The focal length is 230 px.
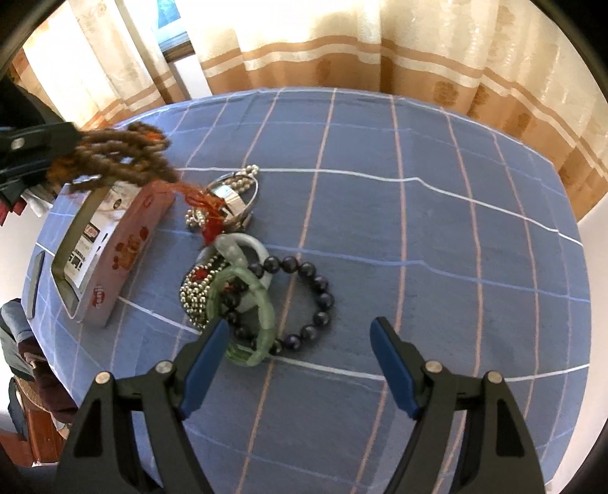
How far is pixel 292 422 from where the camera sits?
0.15 meters

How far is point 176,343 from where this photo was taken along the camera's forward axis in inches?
7.18

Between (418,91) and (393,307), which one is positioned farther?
(418,91)

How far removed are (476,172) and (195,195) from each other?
0.32 m

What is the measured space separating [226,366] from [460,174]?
31.5cm

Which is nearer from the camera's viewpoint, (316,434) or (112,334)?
(316,434)

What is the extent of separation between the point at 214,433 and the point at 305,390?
0.09 meters

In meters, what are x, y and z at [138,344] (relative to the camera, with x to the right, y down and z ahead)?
(-0.160, 0.086, 0.185)

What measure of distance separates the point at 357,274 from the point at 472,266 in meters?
0.12

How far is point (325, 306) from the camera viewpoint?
17.4 centimetres

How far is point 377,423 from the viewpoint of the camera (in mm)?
136

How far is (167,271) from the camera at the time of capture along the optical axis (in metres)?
0.21

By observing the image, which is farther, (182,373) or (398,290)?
(398,290)

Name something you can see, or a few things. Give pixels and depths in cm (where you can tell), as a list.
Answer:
- silver bangle (236, 198)
- dark bead bracelet (320, 300)
- green jade bangle (255, 304)
- blue checked cloth (418, 247): 18.6 cm
- open tin box (114, 243): 19.3 cm

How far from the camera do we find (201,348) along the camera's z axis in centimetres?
7.8

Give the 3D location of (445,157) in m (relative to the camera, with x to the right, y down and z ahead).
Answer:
(0.182, -0.124, 0.223)

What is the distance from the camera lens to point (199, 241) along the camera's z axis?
22.3 centimetres

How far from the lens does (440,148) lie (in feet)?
0.75
